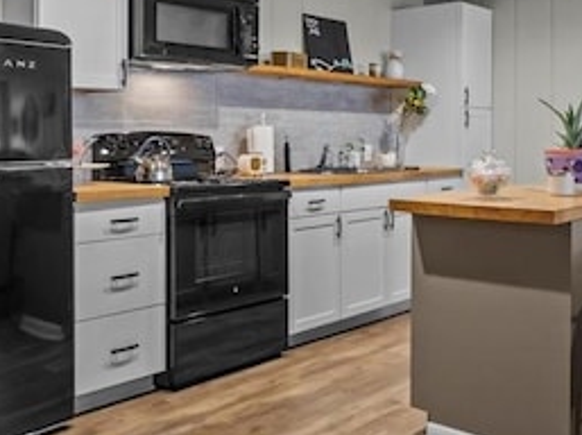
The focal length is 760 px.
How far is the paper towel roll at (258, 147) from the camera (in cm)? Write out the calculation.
Edge pixels: (261, 122), (262, 171)
Physical span ≈ 31.1 cm
Span in the image = √((262 − 261)² + (171 − 122)²) = 49 px
Depth = focal length × physical span / span in the image = 760 × 31.1 / 49 = 482.4 cm
